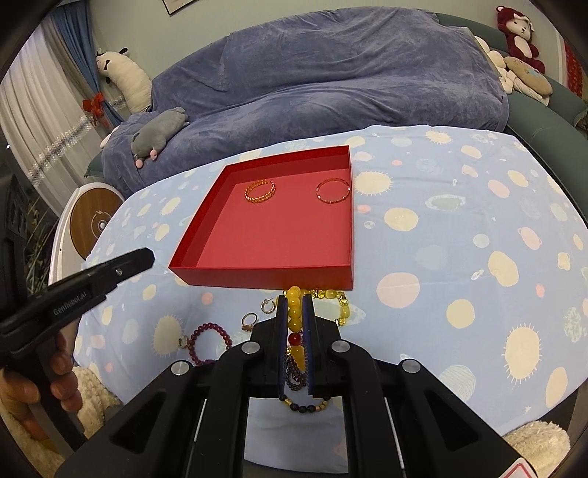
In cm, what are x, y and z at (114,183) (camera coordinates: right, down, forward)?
(-110.4, -39.2, 103.3)

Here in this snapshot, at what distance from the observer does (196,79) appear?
1.133 m

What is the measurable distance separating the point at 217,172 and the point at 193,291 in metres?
0.333

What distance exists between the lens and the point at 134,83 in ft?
3.710

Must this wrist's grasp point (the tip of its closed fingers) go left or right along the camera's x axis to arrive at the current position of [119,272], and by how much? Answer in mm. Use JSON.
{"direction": "left", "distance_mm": 129}

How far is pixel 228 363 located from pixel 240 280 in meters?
0.209

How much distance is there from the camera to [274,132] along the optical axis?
2.830 feet

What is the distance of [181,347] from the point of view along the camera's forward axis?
0.834ft

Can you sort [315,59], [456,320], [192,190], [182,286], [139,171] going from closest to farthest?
1. [456,320]
2. [182,286]
3. [192,190]
4. [315,59]
5. [139,171]

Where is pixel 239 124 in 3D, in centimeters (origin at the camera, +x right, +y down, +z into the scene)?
(-25.3, -55.6, 89.9)

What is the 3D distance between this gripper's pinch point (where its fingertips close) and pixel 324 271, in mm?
98

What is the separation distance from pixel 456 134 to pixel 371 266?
0.422 metres

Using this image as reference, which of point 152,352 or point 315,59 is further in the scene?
point 315,59

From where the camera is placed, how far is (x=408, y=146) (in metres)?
0.386

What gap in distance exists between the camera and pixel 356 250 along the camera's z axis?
0.906 ft

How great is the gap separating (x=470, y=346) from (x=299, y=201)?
0.316 meters

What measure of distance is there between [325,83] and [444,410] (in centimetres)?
126.7

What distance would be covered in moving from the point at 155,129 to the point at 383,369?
1.409 meters

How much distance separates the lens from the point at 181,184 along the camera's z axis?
55.3 centimetres

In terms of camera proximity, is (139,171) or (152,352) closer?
(152,352)

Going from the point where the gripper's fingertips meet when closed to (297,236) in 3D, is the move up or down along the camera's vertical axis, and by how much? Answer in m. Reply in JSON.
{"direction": "up", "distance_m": 0.052}

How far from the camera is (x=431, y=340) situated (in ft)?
0.604

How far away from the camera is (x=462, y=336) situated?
0.570ft

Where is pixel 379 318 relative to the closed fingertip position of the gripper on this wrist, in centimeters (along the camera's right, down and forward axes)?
(8.6, 3.7, 8.8)

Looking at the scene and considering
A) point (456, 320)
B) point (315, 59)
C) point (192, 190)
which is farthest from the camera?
point (315, 59)

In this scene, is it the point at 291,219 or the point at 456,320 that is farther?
the point at 291,219

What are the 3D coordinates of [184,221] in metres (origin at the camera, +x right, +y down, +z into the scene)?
(-0.228, -0.054, 0.429)
